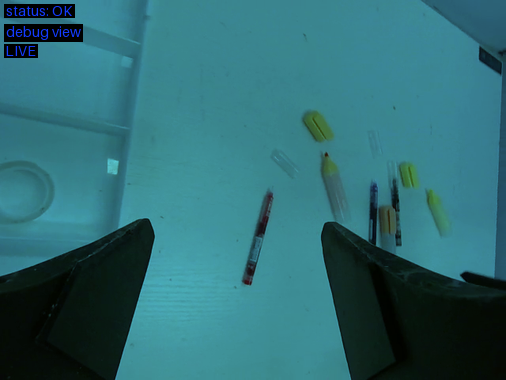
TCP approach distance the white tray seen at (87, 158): 0.125 meters.
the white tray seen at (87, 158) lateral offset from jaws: Left by 0.145 meters.
